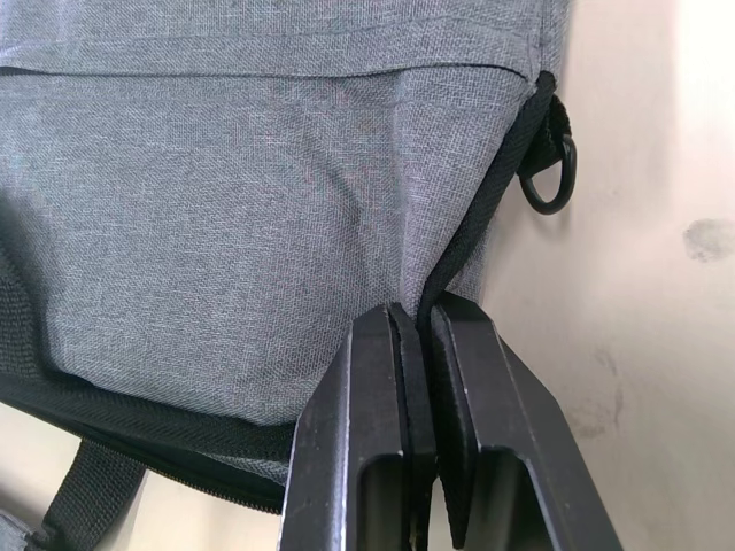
Any idea how far point <672, 380> is from point <461, 348> in centimetres? Answer in JSON. -> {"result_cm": 6.0}
distance from camera to point <387, 178> in centimetres? Answer in JSON. -> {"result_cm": 9.9}
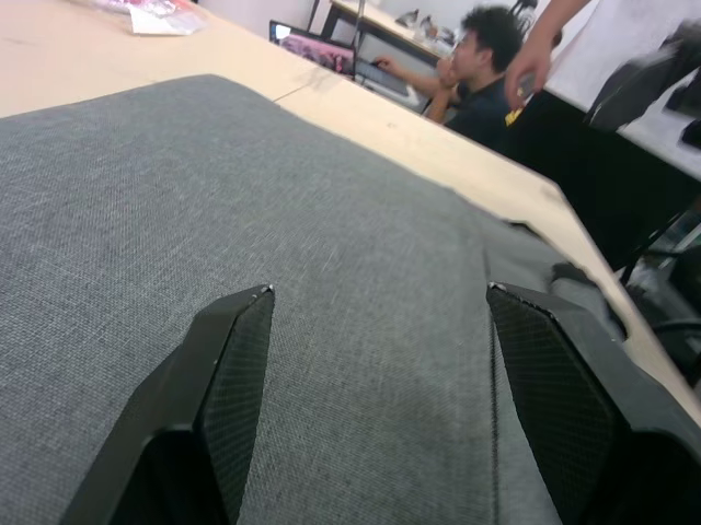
Any idea how far the grey fabric at <362, 218> is from point <306, 377> in centimetres? Answer in JSON. -> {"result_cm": 9.6}
distance from camera to point <306, 377> in centimetres? Answer in JSON. -> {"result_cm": 11.3}
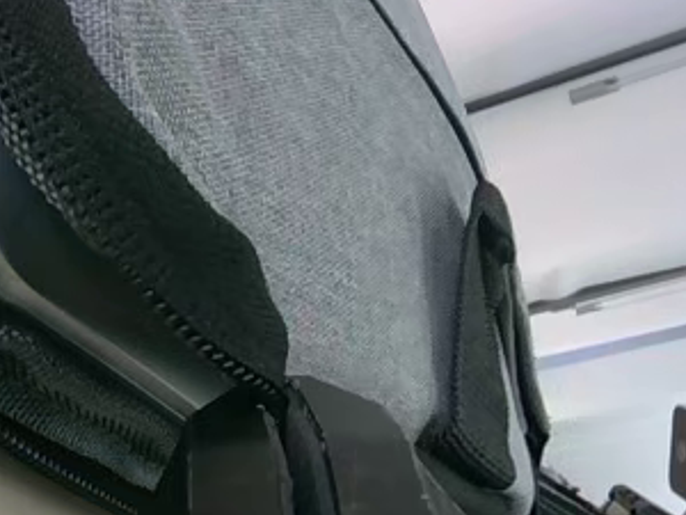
Any idea how far point <110, 415> is from point <108, 92> in centimetres? Answer in JSON. -> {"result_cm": 4.6}
distance from camera to point <108, 10> in centimetres? Answer in JSON. -> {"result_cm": 9.7}
